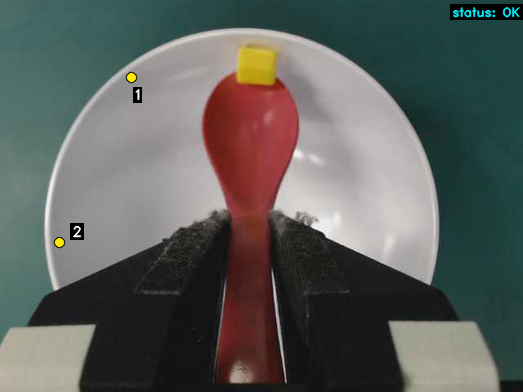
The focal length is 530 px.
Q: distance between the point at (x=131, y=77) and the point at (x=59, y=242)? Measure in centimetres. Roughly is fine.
7 cm.
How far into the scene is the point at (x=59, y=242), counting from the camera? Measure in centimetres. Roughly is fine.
21 cm.
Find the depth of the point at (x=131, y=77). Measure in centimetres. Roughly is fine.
21 cm.
